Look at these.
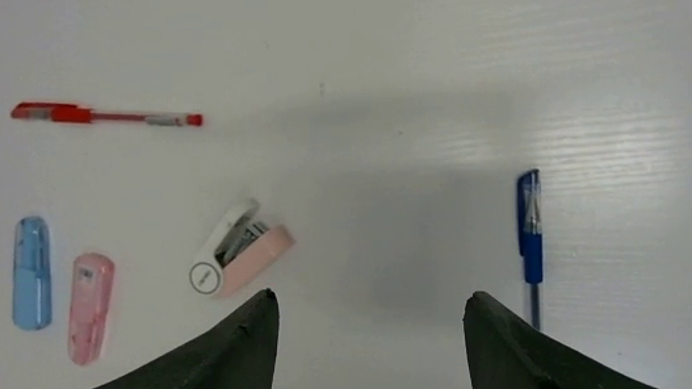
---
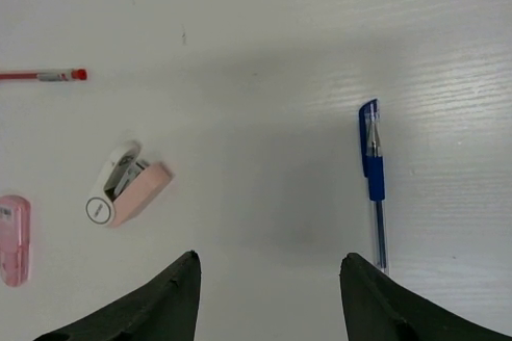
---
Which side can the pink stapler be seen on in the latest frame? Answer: Left.
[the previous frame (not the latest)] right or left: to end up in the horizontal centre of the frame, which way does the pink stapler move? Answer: Right.
